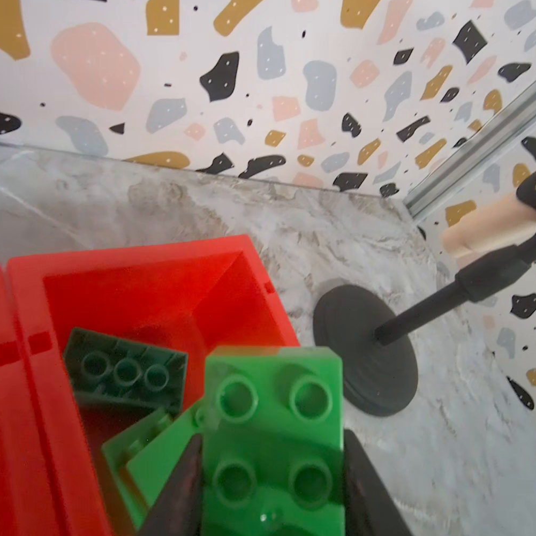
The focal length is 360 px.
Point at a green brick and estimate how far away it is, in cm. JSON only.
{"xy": [129, 442], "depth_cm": 16.1}
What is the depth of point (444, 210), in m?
0.59
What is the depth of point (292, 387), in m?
0.08
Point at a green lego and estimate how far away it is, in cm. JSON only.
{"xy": [272, 417], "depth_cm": 7.8}
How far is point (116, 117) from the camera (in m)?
0.29
